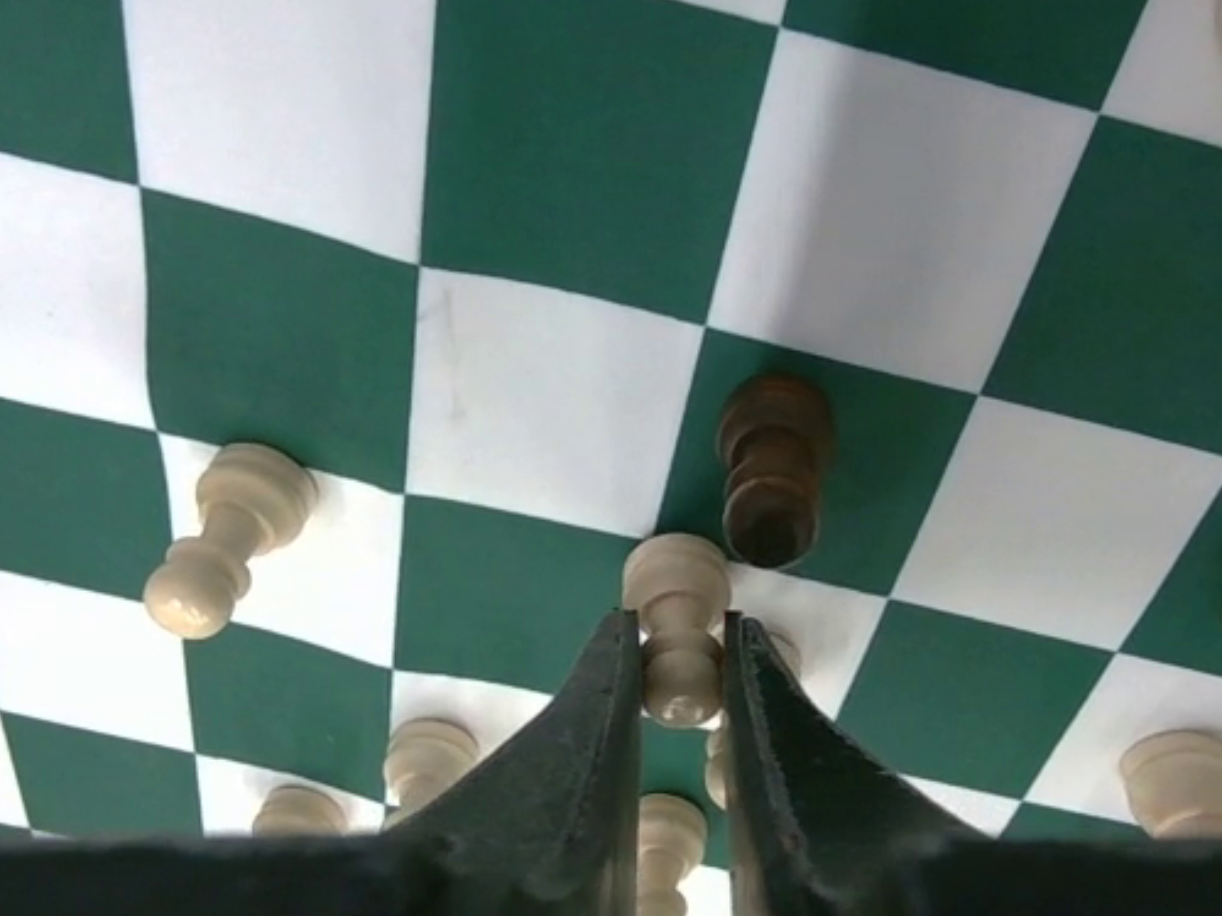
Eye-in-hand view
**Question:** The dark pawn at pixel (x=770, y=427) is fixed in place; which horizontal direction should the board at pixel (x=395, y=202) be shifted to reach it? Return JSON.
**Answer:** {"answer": "right"}

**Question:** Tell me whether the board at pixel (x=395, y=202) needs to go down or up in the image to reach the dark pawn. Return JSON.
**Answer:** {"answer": "down"}

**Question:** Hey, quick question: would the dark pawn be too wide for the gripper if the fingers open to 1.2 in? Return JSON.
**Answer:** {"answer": false}

